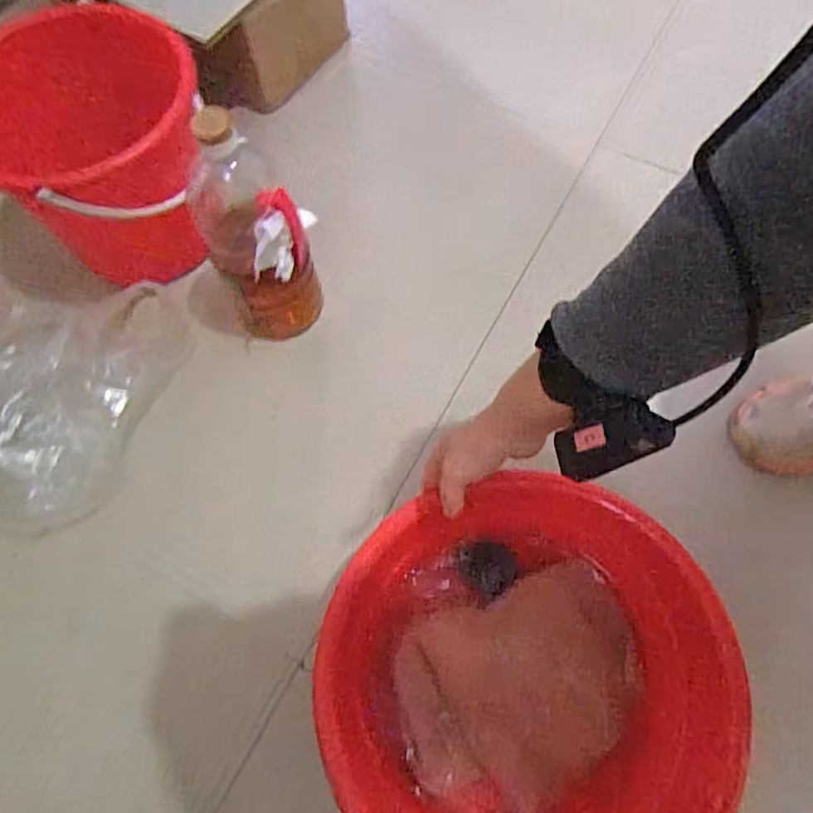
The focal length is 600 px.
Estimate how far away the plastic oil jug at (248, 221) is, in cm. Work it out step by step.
Endpoints: (198, 108), (306, 331)
Physical size ≈ 26.3 cm
Apparent size = √((306 - 198)² + (331 - 108)²) = 248 px
Distance from the camera = focal length × physical size / apparent size = 600 × 26.3 / 248 = 63.6 cm
